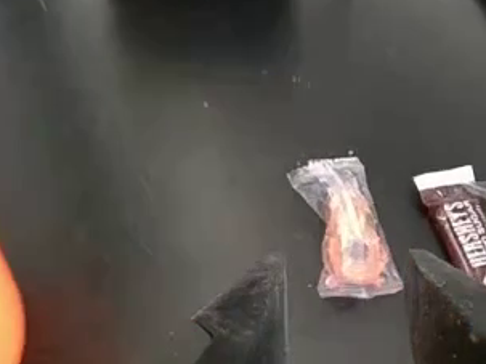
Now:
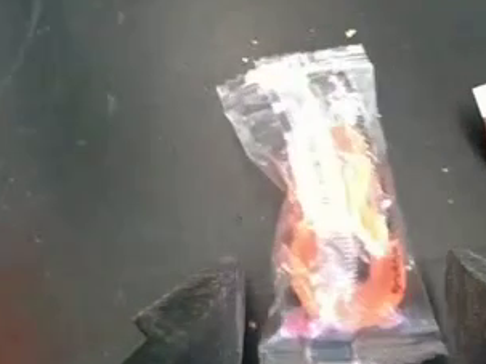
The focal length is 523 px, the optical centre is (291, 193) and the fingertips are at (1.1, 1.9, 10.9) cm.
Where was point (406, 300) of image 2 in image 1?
[386, 270]
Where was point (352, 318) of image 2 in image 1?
[360, 277]
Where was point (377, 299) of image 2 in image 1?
[372, 269]
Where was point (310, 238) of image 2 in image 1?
[339, 243]
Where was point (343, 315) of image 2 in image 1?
[356, 275]
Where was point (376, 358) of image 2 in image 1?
[373, 292]
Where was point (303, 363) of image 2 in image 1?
[339, 292]
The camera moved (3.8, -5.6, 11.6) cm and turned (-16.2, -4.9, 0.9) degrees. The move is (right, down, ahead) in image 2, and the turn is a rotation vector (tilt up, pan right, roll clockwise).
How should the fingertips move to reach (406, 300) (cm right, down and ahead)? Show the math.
In image 1: (386, 270)
Lens distortion: small
Without the rotation = (386, 270) rotated by (16.2, 4.9, -0.9) degrees = (433, 119)
Parallax in y = 119 - 300 = -181 px
Pixels from centre = 119 - 193 = -74 px
Depth = (focal length * move down - pixels from centre * move ahead) / parallax = (523 * (-5.6) - (-74) * 11.6) / (-181) = (-2928.8 - (-858.4)) / (-181) = -2070.4 / (-181) = 11.4 cm
Right of the camera = (x - centre x) * depth / focal length = (406 - 291) * 11.4 / 523 = 2.5 cm
Down from the camera = (y - centre y) * depth / focal length = (300 - 193) * 11.4 / 523 = 2.3 cm
From the fingertips = (right, down, depth) - fingertips = (2.5, 2.3, 11.4) - (1.1, 1.9, 10.9) = (1.4, 0.4, 0.5) cm
Is that point where the fingertips would close? yes
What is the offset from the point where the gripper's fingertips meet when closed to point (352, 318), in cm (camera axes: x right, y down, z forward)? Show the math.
In image 1: (360, 277)
Lens distortion: small
Without the rotation = (360, 277) rotated by (16.2, 4.9, -0.9) degrees = (406, 127)
Parallax in y = 127 - 318 = -191 px
Pixels from centre = 127 - 193 = -66 px
Depth = (focal length * move down - pixels from centre * move ahead) / parallax = (523 * (-5.6) - (-66) * 11.6) / (-191) = (-2928.8 - (-765.6)) / (-191) = -2163.2 / (-191) = 11.3 cm
Right of the camera = (x - centre x) * depth / focal length = (352 - 291) * 11.3 / 523 = 1.3 cm
Down from the camera = (y - centre y) * depth / focal length = (318 - 193) * 11.3 / 523 = 2.7 cm
From the fingertips = (right, down, depth) - fingertips = (1.3, 2.7, 11.3) - (1.1, 1.9, 10.9) = (0.2, 0.8, 0.4) cm
Is that point where the fingertips would close? yes
